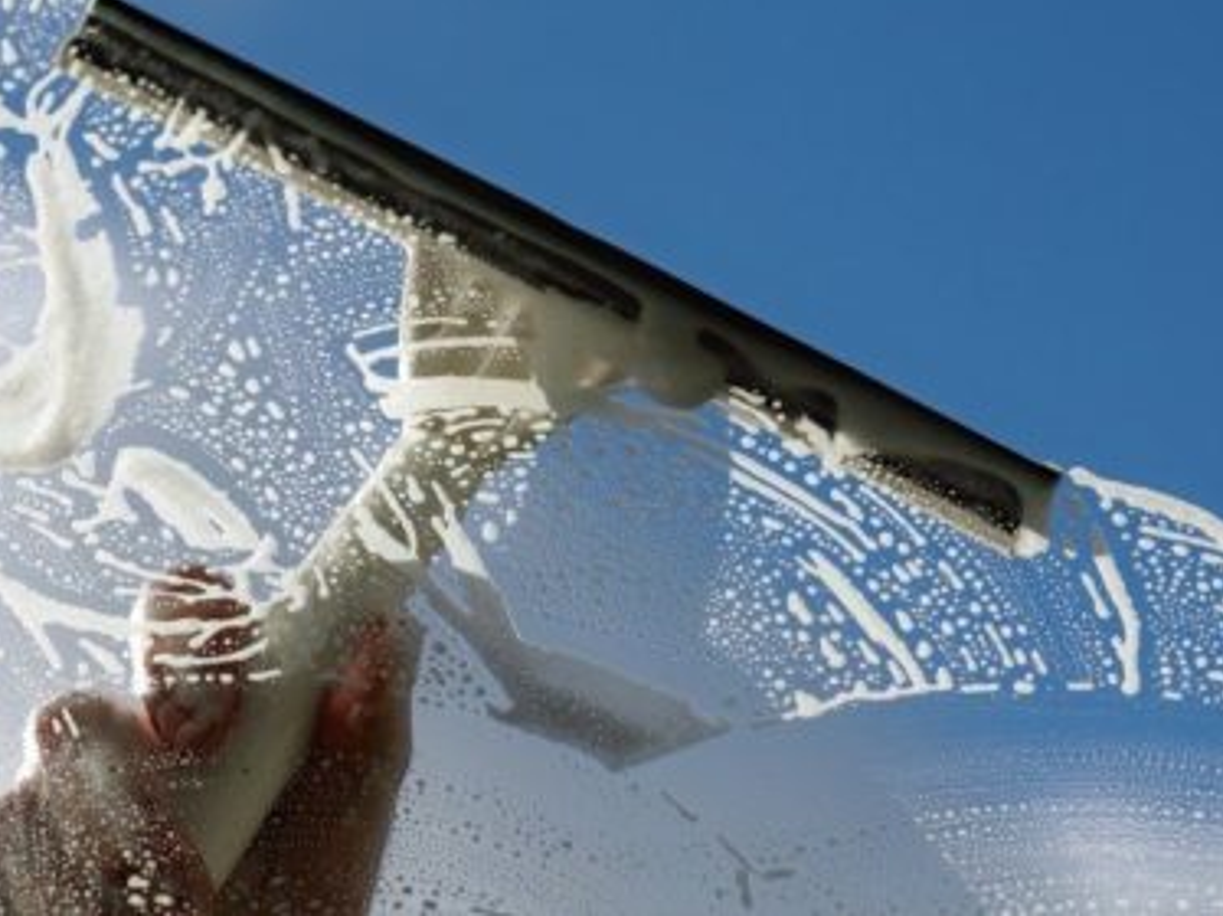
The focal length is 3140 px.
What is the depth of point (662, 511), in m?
0.739
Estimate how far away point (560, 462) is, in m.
0.736
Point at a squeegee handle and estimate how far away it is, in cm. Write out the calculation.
Position in the image: (328, 629)
Opposite edges: (197, 848), (452, 436)
Size in pixels = sqrt((452 - 197)^2 + (848 - 436)^2) = 485 px
Real size: about 11.5 cm
Distance = focal length * real size / size in pixels = 3140 * 11.5 / 485 = 74.5 cm
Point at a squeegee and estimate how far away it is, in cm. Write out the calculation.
Position in the image: (495, 377)
Opposite edges: (63, 63), (1025, 554)
Size in pixels = sqrt((1025 - 63)^2 + (554 - 63)^2) = 1080 px
Real size: about 24.8 cm
Distance = focal length * real size / size in pixels = 3140 * 24.8 / 1080 = 72.1 cm
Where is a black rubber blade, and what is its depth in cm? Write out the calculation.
Position in the image: (564, 269)
Opposite edges: (83, 24), (1044, 515)
Size in pixels = sqrt((1044 - 83)^2 + (515 - 24)^2) = 1079 px
Real size: about 24.2 cm
Distance = focal length * real size / size in pixels = 3140 * 24.2 / 1079 = 70.4 cm
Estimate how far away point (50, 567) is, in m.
0.748
